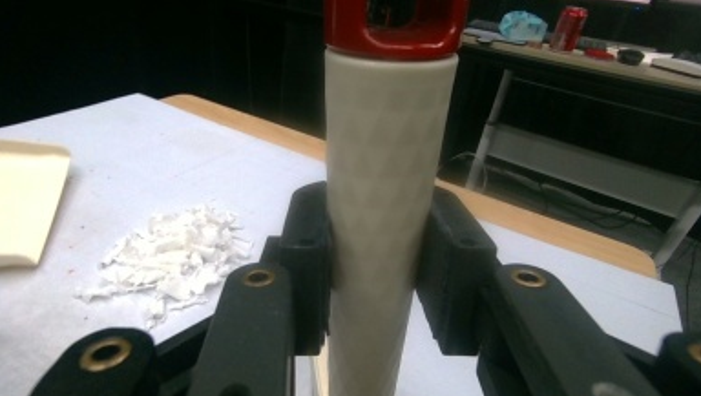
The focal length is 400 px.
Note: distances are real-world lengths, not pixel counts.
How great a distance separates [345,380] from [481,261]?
0.061m

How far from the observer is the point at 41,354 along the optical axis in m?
0.257

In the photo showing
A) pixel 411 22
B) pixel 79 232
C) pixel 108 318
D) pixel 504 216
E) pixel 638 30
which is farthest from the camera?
pixel 638 30

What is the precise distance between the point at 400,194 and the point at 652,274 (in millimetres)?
493

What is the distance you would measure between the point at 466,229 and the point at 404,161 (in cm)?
2.0

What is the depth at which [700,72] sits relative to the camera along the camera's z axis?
1.035 meters

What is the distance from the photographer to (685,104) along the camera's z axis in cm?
96.3

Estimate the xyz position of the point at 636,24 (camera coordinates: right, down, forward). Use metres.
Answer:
(1.033, -0.628, 1.466)

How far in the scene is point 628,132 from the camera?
1500 mm

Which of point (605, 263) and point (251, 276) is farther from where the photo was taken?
point (605, 263)

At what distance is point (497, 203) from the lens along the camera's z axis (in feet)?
1.760

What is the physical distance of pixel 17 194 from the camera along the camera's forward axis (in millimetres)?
404

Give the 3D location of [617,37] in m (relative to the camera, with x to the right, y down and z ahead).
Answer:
(0.989, -0.595, 1.496)

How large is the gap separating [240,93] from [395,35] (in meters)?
1.617

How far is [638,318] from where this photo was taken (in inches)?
14.25

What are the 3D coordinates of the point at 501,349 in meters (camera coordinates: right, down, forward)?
(0.026, 0.027, 0.070)

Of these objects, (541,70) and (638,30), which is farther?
(638,30)

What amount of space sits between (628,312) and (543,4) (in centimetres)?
144.6

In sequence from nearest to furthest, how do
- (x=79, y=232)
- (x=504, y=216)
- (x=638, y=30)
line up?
(x=79, y=232) < (x=504, y=216) < (x=638, y=30)

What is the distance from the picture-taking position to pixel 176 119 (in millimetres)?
614

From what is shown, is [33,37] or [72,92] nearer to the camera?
[33,37]

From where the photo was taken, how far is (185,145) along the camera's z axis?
542 mm

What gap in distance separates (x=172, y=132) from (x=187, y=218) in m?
0.232
